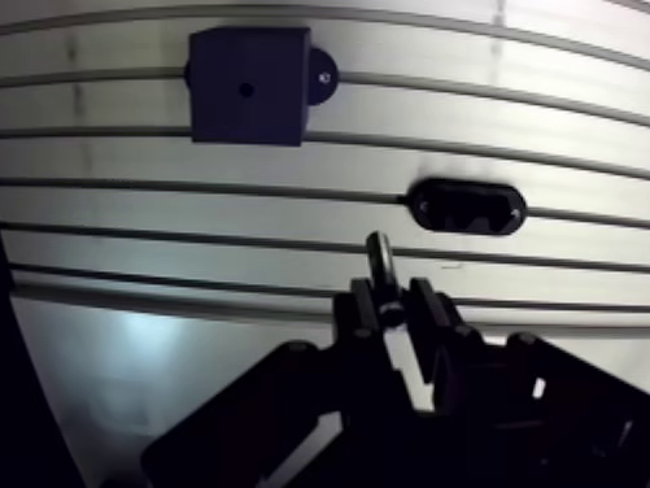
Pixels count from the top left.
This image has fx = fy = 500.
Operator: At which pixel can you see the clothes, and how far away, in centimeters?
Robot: I'd need a view that shows the clothes, and this one doesn't.
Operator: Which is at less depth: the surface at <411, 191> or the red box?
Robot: No red box in view, so I can't say.
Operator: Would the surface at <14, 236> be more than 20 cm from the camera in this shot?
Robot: Yes
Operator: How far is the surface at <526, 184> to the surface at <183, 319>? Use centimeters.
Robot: 34.4 cm
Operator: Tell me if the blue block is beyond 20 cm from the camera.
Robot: Yes
